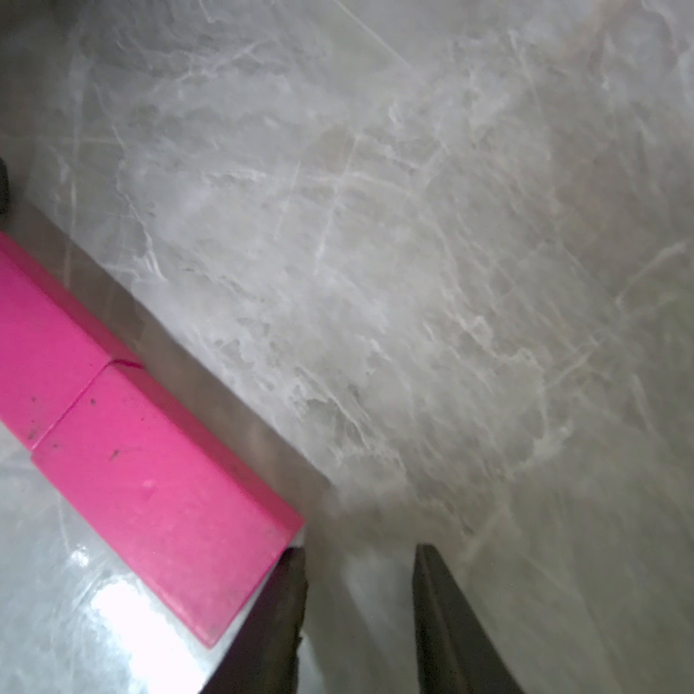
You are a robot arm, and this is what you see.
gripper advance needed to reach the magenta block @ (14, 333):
2.5 centimeters
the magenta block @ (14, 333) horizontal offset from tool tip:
8.6 centimeters to the left
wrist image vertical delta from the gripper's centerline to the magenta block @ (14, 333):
4.7 centimeters up
